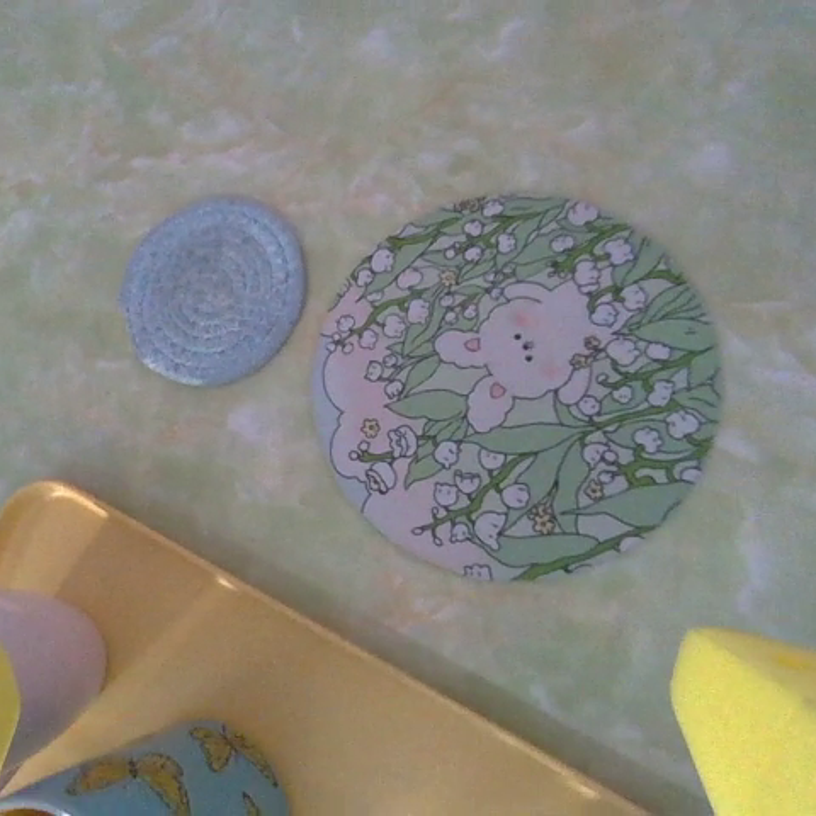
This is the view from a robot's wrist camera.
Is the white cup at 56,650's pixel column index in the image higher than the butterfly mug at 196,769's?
no
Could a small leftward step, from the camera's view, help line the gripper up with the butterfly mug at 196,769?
yes
